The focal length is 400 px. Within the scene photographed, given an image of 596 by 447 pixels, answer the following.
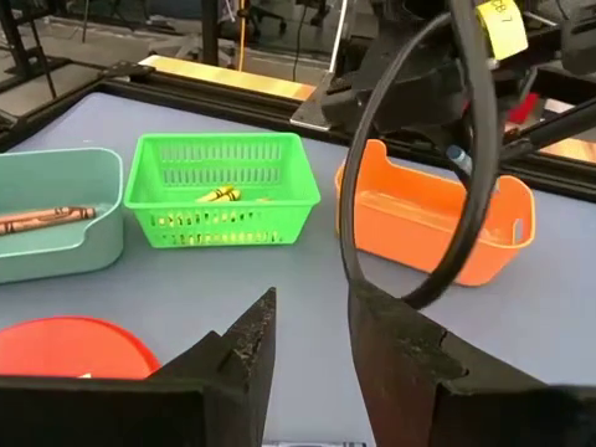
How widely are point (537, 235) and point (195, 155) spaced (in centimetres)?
33.6

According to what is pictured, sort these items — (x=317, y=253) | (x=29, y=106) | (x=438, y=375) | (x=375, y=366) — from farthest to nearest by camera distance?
1. (x=29, y=106)
2. (x=317, y=253)
3. (x=375, y=366)
4. (x=438, y=375)

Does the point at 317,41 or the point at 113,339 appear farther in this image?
the point at 317,41

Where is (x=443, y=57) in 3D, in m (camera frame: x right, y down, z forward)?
(0.065, -0.075, 0.187)

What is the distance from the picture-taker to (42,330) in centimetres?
23.4

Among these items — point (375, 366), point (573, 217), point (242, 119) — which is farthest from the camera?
point (242, 119)

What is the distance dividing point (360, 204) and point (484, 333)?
13.1 cm

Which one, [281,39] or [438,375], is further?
[281,39]

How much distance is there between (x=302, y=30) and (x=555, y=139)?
292.8 centimetres

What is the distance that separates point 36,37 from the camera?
99.82 inches

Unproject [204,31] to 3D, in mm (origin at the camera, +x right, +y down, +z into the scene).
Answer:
(-462, -938, 1934)

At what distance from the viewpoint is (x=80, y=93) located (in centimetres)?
51.6

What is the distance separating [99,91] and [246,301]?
41.8cm

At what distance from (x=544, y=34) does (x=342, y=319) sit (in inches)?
8.25

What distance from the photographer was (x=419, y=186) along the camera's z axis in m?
0.398

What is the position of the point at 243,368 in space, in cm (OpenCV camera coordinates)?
(-0.8, 2.2, 6.0)

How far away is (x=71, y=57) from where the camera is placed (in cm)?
274.2

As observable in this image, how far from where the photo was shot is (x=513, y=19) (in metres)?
0.181

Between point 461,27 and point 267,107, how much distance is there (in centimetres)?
40.1

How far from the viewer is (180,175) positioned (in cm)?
39.4

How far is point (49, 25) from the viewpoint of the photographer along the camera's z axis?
320.0cm

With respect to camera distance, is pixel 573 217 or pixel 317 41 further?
pixel 317 41

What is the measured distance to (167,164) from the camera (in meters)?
0.385
